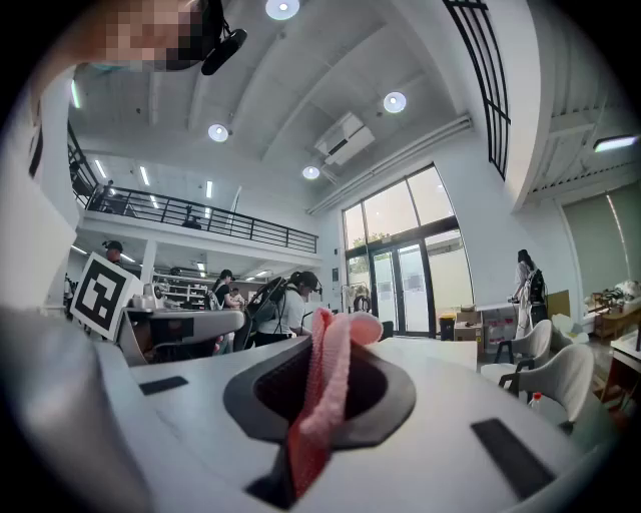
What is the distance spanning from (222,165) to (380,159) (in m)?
5.46

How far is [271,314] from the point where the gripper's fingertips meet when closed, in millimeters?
1282

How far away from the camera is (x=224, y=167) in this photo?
14.583 ft

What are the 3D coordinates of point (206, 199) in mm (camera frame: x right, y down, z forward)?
(-5133, -2702, 5428)

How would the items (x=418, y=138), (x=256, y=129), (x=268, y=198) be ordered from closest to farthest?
1. (x=418, y=138)
2. (x=256, y=129)
3. (x=268, y=198)

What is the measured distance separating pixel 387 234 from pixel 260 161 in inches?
206.05

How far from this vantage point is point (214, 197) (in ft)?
17.32

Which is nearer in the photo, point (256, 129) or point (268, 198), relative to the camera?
point (256, 129)

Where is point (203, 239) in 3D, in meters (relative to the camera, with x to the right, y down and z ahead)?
(-3.110, -0.553, 3.319)

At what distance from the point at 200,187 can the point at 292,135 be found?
13.789 feet

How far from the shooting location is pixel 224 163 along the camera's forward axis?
14.411ft

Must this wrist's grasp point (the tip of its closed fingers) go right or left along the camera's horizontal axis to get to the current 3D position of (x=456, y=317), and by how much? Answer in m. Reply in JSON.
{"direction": "right", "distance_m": 2.525}

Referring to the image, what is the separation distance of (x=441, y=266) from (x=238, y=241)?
5.27 m

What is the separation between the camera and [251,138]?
13.086 ft

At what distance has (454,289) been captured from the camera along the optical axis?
9.042 feet

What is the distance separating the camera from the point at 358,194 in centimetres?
488.9

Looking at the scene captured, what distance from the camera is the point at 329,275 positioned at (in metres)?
5.38

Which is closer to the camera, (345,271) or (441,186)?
(441,186)

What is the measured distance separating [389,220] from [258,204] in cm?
448.2

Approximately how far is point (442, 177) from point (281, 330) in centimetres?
464.1

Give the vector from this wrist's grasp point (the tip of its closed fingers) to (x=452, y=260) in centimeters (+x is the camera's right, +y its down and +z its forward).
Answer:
(298.2, -8.2, 277.8)

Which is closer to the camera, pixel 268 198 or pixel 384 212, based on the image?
pixel 384 212

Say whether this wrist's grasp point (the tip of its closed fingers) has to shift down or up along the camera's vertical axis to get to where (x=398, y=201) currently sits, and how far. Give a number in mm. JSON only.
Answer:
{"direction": "up", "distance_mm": 1842}

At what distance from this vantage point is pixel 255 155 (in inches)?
184.65

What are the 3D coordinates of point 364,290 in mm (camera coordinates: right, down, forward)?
(1153, 822, 4184)

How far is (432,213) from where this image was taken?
10.951ft

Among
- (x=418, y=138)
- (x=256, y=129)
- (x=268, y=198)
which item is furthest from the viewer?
(x=268, y=198)
